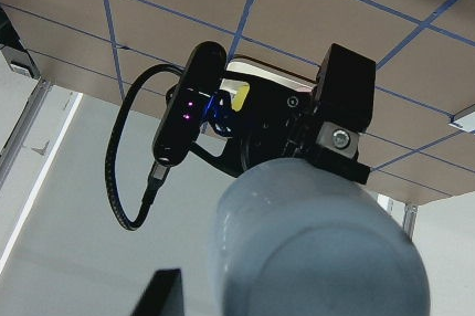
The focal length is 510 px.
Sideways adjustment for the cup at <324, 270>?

left by 4 mm

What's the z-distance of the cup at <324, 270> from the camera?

157 mm

